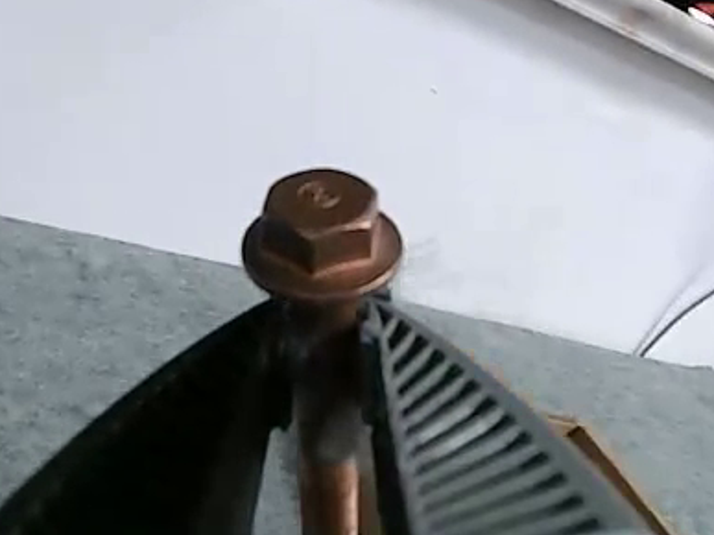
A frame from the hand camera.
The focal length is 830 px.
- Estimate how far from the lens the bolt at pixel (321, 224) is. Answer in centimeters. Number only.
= 10.8
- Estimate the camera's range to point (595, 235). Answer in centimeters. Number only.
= 65.7
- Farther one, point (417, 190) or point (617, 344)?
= point (617, 344)
